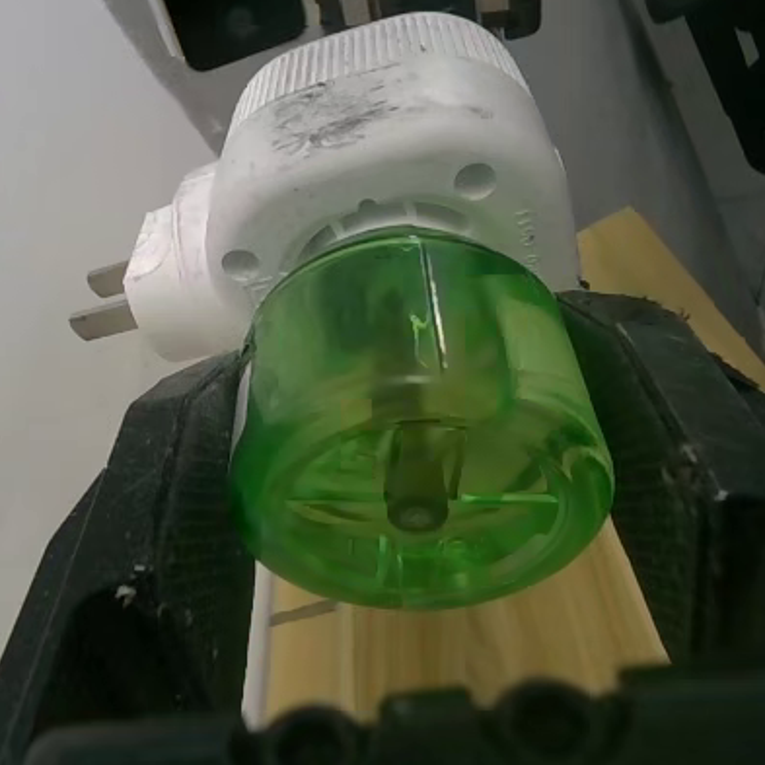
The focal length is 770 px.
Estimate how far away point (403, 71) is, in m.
0.104
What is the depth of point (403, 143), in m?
0.095
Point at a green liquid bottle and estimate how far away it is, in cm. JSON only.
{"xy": [421, 456], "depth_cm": 7.9}
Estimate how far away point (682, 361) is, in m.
0.076
